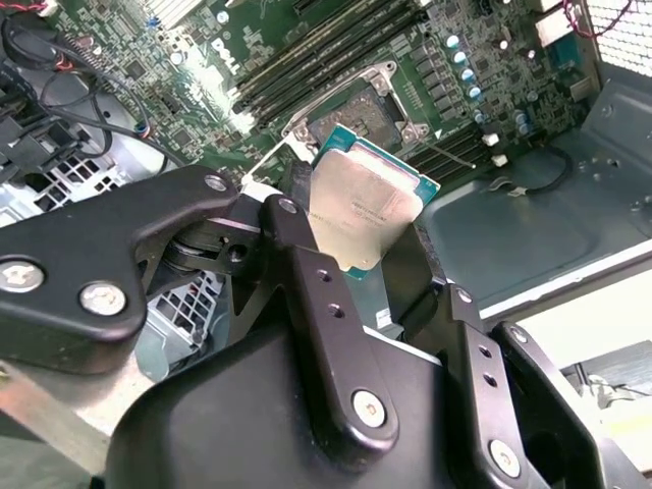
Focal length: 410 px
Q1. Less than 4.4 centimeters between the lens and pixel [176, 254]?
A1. No.

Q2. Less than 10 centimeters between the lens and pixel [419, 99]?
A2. No.

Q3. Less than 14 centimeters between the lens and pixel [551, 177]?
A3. No.

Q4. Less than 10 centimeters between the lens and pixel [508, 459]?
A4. Yes.

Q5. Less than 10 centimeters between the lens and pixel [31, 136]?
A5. No.

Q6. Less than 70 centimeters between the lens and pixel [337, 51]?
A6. Yes.

